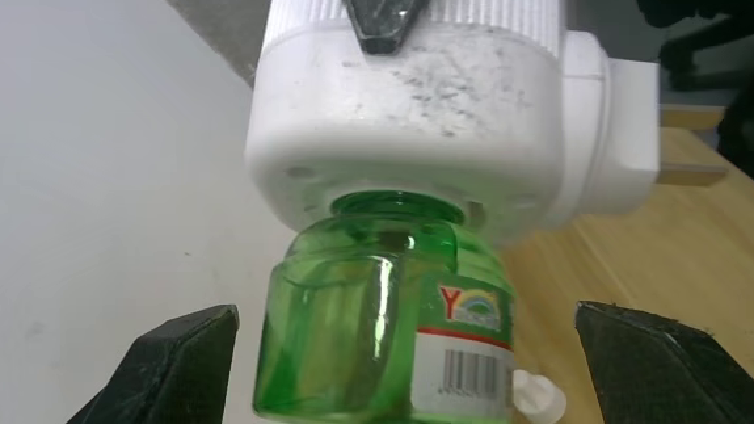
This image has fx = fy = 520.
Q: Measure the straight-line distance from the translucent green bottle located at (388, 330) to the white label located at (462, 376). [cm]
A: 1.3 cm
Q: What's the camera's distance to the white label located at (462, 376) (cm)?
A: 8.0 cm
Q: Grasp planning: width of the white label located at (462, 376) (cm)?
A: 1.1 cm
